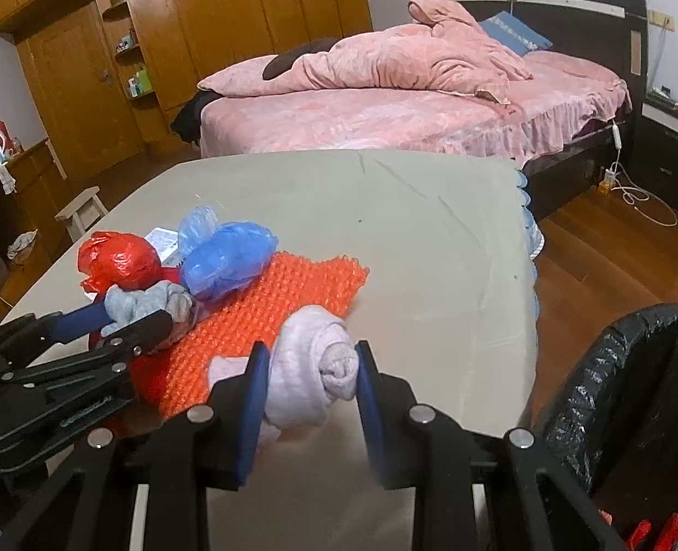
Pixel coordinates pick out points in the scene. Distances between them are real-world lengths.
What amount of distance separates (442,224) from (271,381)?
223mm

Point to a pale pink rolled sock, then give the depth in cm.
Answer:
(310,365), 10.5 cm

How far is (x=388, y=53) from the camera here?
2.828 ft

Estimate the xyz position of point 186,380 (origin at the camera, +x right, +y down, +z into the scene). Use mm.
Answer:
(-91, 64, 181)

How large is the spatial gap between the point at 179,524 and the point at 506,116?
0.974m

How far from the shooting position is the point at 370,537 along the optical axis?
0.383 ft

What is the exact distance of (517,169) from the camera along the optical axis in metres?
0.352

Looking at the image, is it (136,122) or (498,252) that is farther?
(136,122)

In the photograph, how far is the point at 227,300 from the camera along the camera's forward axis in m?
0.228

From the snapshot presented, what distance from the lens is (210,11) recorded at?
2.082 meters

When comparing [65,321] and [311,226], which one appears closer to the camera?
[65,321]

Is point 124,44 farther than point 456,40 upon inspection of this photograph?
Yes

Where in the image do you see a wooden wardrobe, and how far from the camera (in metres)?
(200, 22), 2.103 metres

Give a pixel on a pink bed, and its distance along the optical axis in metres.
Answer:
[392,103], 0.794 metres

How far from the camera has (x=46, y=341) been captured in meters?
0.146

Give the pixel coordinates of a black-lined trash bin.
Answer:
[665, 404]

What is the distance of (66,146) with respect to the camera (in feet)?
7.942

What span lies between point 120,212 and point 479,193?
1.663ft

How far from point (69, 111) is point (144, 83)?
97.6 centimetres

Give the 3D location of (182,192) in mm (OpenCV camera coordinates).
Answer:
(-228, -123, 444)

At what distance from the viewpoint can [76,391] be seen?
0.319 feet
